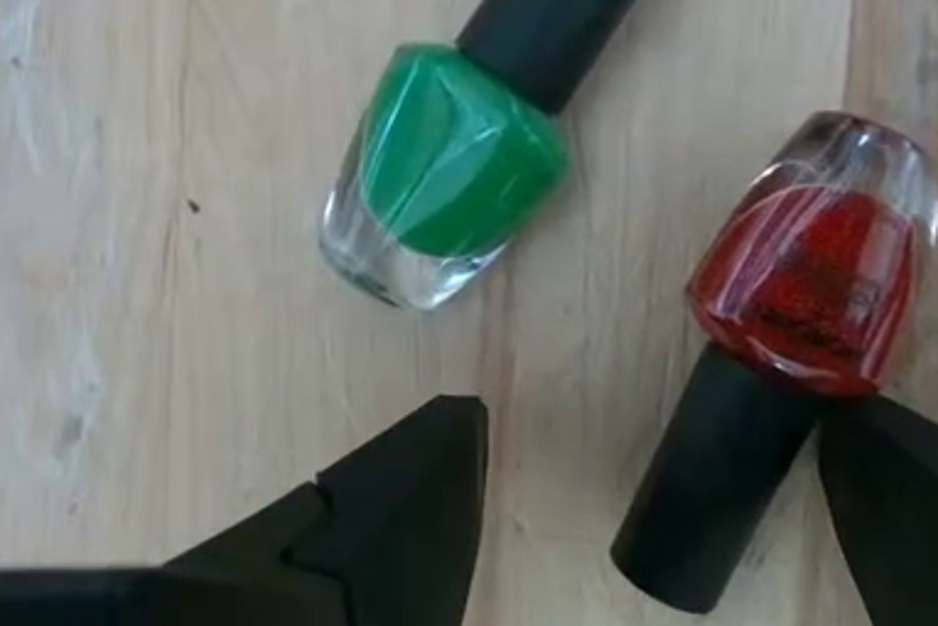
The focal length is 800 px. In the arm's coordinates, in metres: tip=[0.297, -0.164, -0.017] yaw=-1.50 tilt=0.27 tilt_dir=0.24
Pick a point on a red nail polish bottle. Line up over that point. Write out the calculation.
Red nail polish bottle: pixel (784, 354)
Where the gripper would land: (654, 409)
Gap right in the picture ≈ 0.013 m
Gap up in the picture ≈ 0.011 m
Picture right, in the arm's axes = (cos(yaw), sin(yaw)) = (cos(-1.50), sin(-1.50)) = (0.071, -0.997)
Picture up, in the arm's axes = (-sin(yaw), cos(yaw)) = (0.997, 0.071)
Move = gap right × picture right + gap up × picture up = 0.013 × (0.071, -0.997) + 0.011 × (0.997, 0.071) = (0.012, -0.012) m
Target = tip + move = (0.297, -0.164) + (0.012, -0.012) = (0.309, -0.176) m
Distance to move = √(0.012² + (-0.012)²) = 0.017 m
Lined up before moving (within 0.02 m)? 0.017 < 0.02, so yes
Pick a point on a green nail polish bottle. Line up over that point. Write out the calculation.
Green nail polish bottle: pixel (489, 84)
Where the gripper would land: (654, 409)
Gap right in the picture ≈ -0.020 m
Gap up in the picture ≈ 0.042 m
Picture right, in the arm's axes = (cos(yaw), sin(yaw)) = (cos(-1.50), sin(-1.50)) = (0.071, -0.997)
Picture up, in the arm's axes = (-sin(yaw), cos(yaw)) = (0.997, 0.071)
Move = gap right × picture right + gap up × picture up = -0.020 × (0.071, -0.997) + 0.042 × (0.997, 0.071) = (0.040, 0.023) m
Target = tip + move = (0.297, -0.164) + (0.040, 0.023) = (0.337, -0.141) m
Distance to move = √(0.040² + 0.023²) = 0.046 m
Lined up before moving (within 0.02 m)? 0.046 ≥ 0.02, so no
